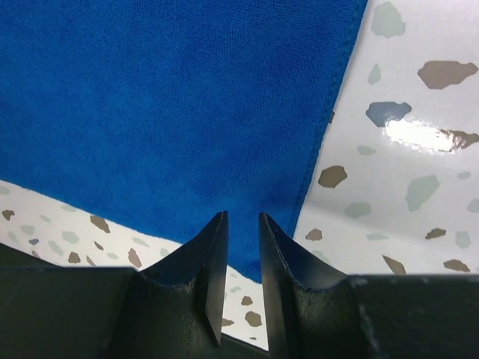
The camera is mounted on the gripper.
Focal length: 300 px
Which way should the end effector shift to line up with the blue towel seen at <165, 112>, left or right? Should be left.
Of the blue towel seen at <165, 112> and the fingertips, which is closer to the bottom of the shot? The fingertips are nearer the bottom of the shot than the blue towel seen at <165, 112>.
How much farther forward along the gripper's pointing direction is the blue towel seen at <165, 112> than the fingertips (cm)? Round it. 5 centimeters ahead.
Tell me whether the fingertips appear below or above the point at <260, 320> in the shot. The fingertips appear above the point at <260, 320> in the shot.
